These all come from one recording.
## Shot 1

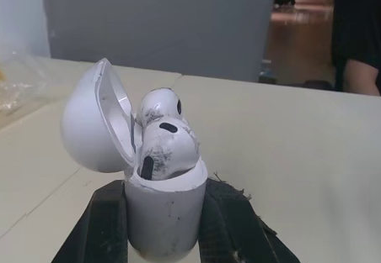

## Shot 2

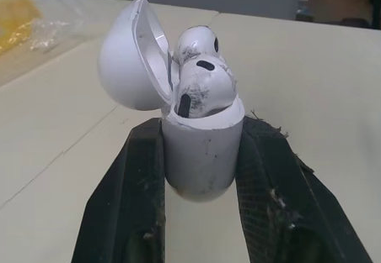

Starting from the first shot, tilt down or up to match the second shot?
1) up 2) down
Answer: 2) down
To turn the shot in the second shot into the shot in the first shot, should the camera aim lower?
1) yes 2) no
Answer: 2) no
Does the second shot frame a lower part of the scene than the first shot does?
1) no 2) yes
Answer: 2) yes
